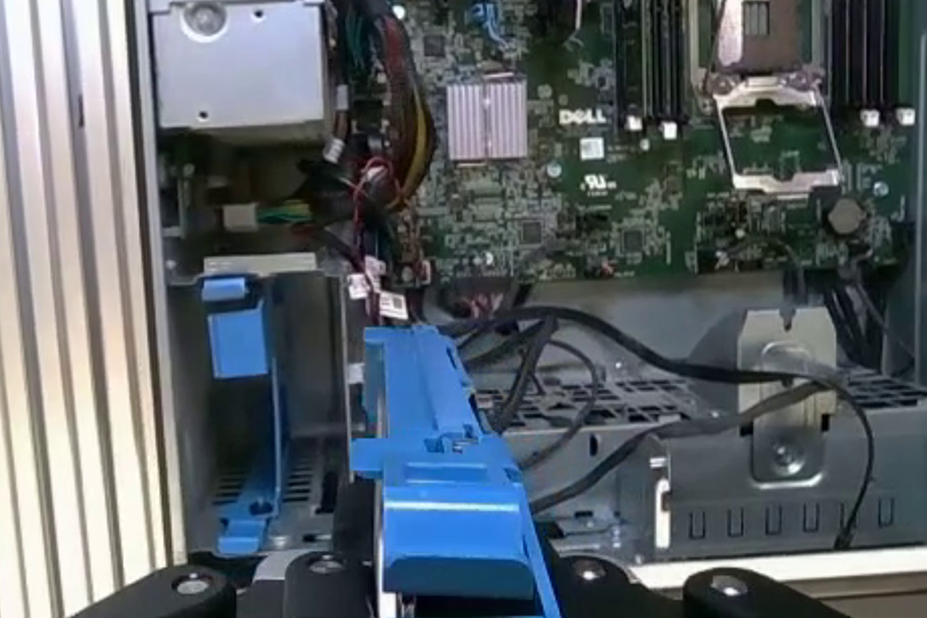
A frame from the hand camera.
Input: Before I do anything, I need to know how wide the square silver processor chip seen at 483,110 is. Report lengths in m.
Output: 0.045m
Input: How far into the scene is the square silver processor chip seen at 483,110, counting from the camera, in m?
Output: 0.453m
